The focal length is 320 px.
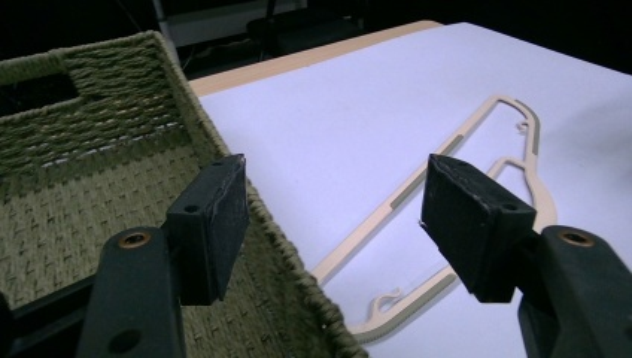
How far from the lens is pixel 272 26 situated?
115.9 centimetres

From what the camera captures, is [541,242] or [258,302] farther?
[258,302]

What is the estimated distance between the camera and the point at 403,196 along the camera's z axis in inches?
12.61

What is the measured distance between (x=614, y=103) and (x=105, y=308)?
0.611 metres

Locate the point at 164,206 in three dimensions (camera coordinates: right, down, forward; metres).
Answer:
(-0.145, 0.026, 0.308)

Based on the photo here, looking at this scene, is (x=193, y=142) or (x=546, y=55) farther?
(x=546, y=55)

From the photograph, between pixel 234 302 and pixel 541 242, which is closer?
pixel 541 242

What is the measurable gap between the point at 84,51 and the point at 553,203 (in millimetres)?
478

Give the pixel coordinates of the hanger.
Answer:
(449, 145)

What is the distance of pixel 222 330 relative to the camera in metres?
0.224

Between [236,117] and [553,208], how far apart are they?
373 millimetres

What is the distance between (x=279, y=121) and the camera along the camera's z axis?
0.421m

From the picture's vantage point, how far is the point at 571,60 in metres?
0.547

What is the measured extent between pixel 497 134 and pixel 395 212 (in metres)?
0.189

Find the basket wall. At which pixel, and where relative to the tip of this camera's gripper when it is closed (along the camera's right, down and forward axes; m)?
(91,126), offset (-0.250, -0.053, 0.242)

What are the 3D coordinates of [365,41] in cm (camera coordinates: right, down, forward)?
(10.1, -28.0, 65.4)

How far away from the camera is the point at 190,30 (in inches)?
65.43

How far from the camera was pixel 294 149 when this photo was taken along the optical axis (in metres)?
0.378

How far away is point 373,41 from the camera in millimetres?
647
